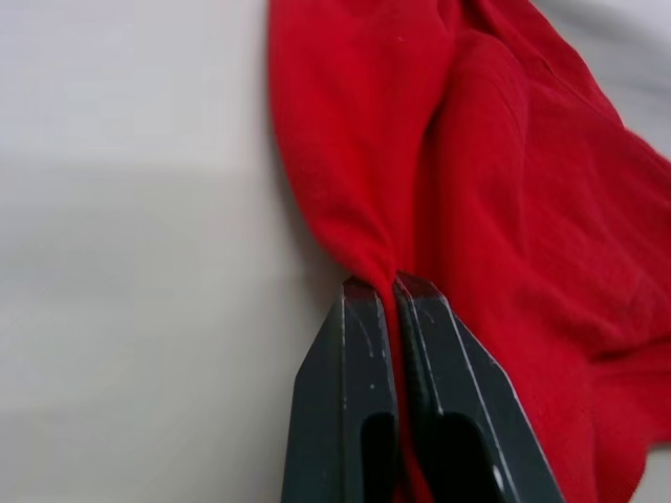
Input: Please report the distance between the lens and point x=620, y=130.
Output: Roughly 7.1 in.
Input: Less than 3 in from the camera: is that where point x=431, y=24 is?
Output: No
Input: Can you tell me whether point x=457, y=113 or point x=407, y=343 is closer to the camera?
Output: Point x=407, y=343 is nearer the lens.
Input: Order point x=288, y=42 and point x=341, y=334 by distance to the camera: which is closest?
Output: It looks like point x=341, y=334 is nearer.
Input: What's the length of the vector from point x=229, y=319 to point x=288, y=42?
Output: About 3.5 in apart.
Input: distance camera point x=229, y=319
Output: Maybe 3.8 in.
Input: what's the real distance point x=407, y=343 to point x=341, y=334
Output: ~0.4 in
